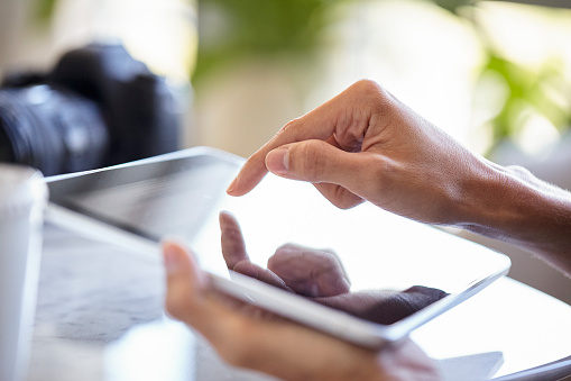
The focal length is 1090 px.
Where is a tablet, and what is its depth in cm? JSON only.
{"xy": [265, 228], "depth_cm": 58.9}
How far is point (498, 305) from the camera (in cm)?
62.6
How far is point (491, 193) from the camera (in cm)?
63.8
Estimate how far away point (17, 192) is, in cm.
47.3
